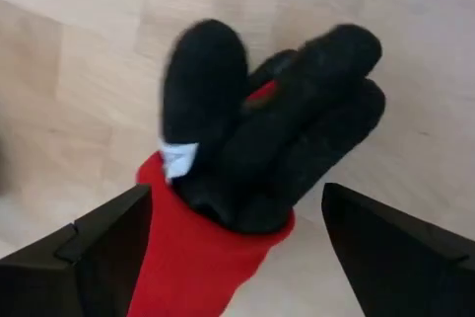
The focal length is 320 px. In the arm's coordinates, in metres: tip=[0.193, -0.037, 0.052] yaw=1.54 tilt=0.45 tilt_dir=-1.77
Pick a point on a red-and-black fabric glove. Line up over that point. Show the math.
Red-and-black fabric glove: pixel (252, 160)
Going straight down, the gripper lands at: (240, 190)
Error right in the picture ≈ 0.004 m
Error up in the picture ≈ 0.011 m
Picture right, in the arm's axes = (cos(yaw), sin(yaw)) = (cos(1.54), sin(1.54)) = (0.031, 1.000)
Picture up, in the arm's axes = (-sin(yaw), cos(yaw)) = (-1.000, 0.031)
Move = error right · picture right + error up · picture up = 0.004 · (0.031, 1.000) + 0.011 · (-1.000, 0.031) = (-0.011, 0.004) m
Target = tip + move = (0.193, -0.037) + (-0.011, 0.004) = (0.182, -0.033) m
Distance to move = √((-0.011)² + 0.004²) = 0.012 m
Already lined up (within 0.02 m)? 0.012 < 0.02, so yes
